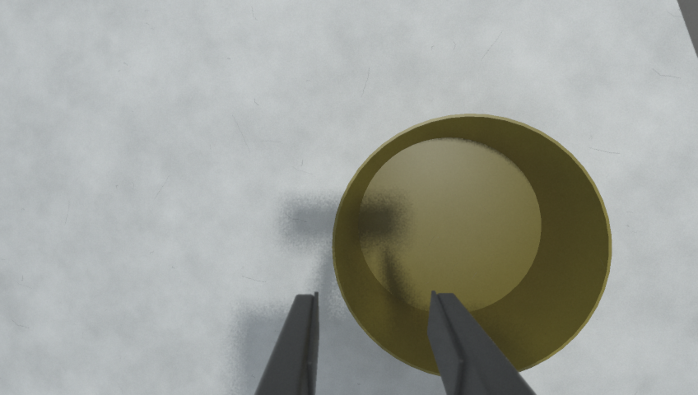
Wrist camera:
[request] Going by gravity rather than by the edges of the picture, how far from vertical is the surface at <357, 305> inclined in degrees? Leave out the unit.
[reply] 3
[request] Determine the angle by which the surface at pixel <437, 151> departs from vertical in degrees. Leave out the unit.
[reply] 90
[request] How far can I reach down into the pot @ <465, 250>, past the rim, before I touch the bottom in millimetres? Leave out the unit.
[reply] 79
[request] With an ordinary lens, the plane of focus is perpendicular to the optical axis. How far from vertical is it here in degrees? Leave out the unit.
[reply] 81
